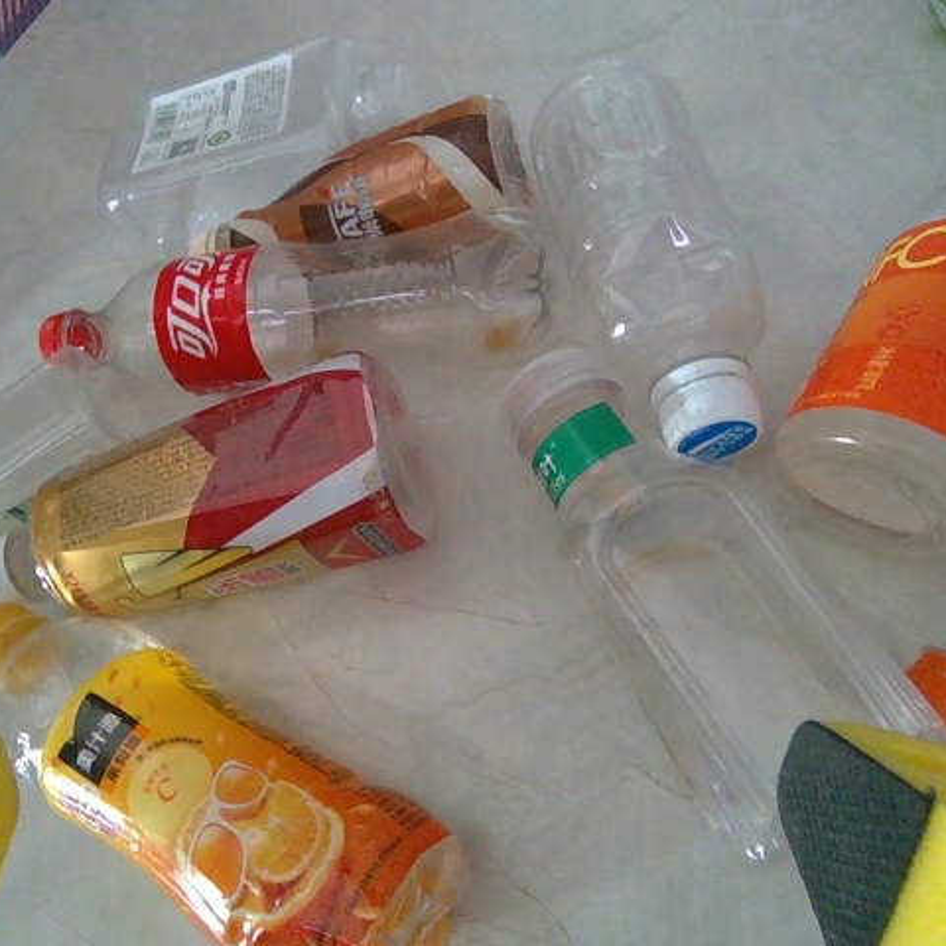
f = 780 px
(1) In a mirrored copy of this image, which would be further right, the white label near [239, 107] or the red-and-yellow label near [927, 349]?
Solution: The white label
(2) Wedging a spacer between the white label near [239, 107] and the red-and-yellow label near [927, 349], should it be placed just left or right of the red-and-yellow label near [927, 349] in the image?
Solution: Left
